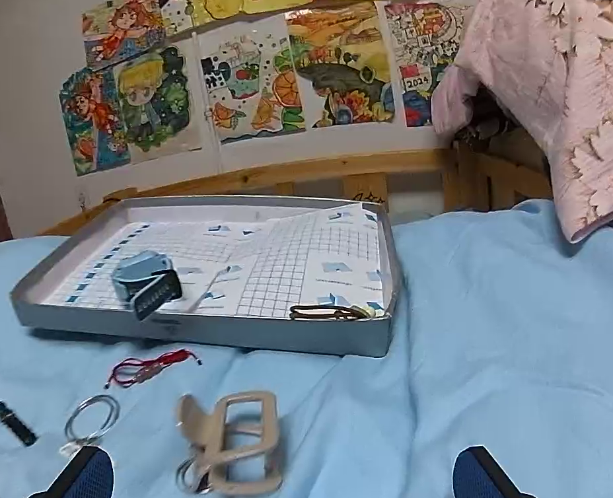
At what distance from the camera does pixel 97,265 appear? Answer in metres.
From the lens, pixel 97,265 is about 0.408 meters away.
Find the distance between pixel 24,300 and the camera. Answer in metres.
The range from the camera to pixel 24,300 is 0.327 meters.
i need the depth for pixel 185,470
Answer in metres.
The depth of pixel 185,470 is 0.194 meters.
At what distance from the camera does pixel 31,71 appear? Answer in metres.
From where the picture was taken, pixel 31,71 is about 1.166 meters away.
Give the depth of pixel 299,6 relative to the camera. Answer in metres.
The picture puts pixel 299,6 at a depth of 1.016 meters.
